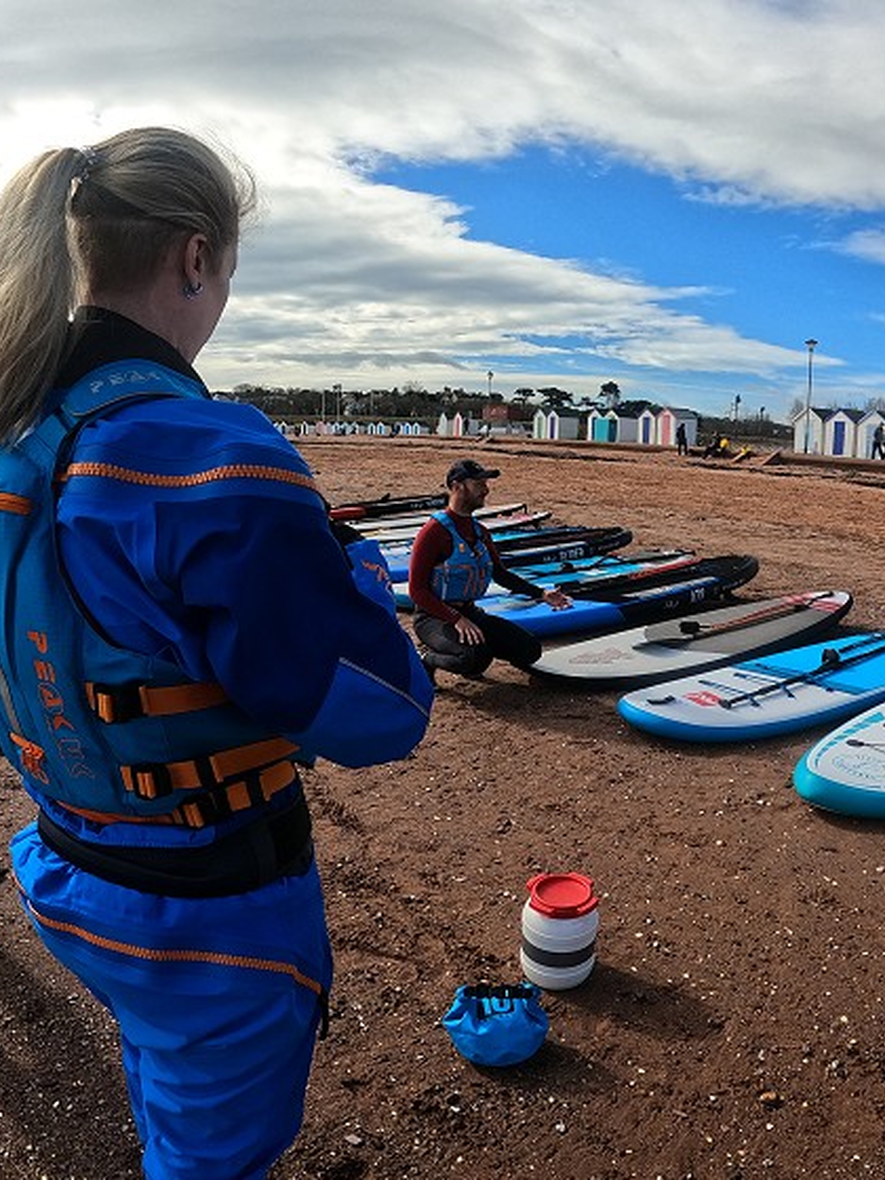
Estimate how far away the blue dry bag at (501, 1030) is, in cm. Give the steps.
Edge pixels: (441, 1025), (549, 1025)
Real size ≈ 35.1 cm
Size in pixels = 549 - 441 = 108 px
Focal length ≈ 1020 px
Depth = focal length * real size / size in pixels = 1020 * 35.1 / 108 = 331.5 cm
